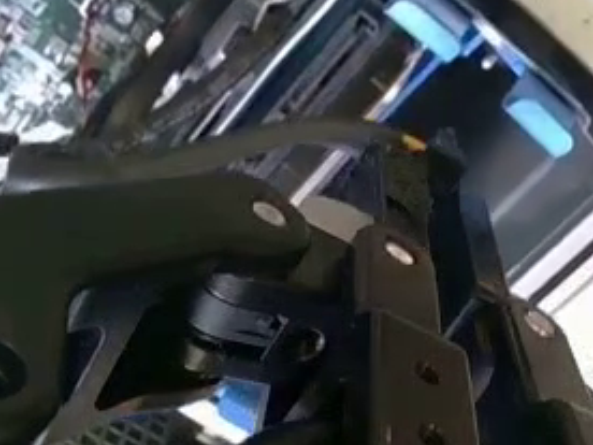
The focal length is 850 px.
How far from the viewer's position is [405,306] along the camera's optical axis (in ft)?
0.348

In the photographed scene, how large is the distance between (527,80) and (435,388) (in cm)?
10.2

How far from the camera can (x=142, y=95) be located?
0.724 ft

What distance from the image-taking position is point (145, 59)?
8.86 inches

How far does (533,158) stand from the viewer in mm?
218

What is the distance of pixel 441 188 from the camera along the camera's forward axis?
15.6cm

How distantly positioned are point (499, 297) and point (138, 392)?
0.055 m

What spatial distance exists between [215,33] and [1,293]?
0.156 metres

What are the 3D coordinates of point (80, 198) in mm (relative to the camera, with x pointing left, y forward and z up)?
(23, 96, 3)

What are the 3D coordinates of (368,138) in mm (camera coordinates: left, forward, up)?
(-13, 154, 15)

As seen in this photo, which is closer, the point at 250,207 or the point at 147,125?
the point at 250,207

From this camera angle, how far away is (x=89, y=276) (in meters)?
0.086

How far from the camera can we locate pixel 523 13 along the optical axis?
0.166 m

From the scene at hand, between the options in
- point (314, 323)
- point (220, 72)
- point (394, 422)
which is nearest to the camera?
point (394, 422)

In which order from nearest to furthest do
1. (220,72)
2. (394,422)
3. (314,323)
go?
(394,422), (314,323), (220,72)

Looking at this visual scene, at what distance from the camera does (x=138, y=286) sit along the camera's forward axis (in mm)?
93

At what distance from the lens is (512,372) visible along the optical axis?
111 mm

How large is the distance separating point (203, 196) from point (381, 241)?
0.026m

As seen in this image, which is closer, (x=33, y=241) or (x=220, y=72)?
(x=33, y=241)

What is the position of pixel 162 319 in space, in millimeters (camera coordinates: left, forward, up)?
(16, 104, -12)

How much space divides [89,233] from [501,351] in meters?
0.058

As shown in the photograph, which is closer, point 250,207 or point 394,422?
point 394,422
